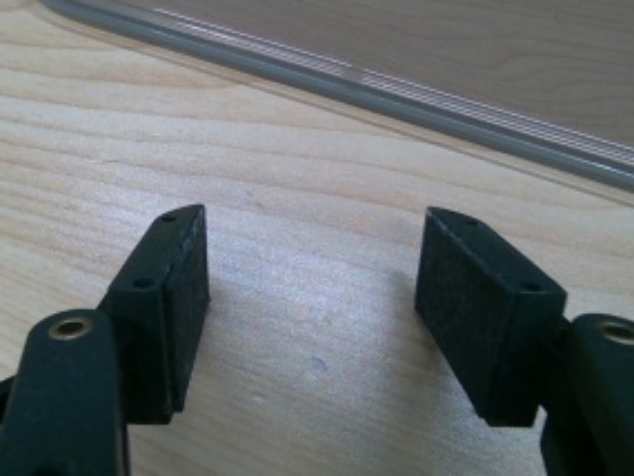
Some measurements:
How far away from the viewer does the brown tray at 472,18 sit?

Close to 15.9 centimeters.

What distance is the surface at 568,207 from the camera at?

It's 12.6 centimeters away.

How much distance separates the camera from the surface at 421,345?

10.6 centimeters or so.

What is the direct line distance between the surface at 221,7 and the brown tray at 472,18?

8.1 centimeters

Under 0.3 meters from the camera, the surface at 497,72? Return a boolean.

true

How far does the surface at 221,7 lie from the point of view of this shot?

Roughly 15.3 centimeters from the viewpoint.

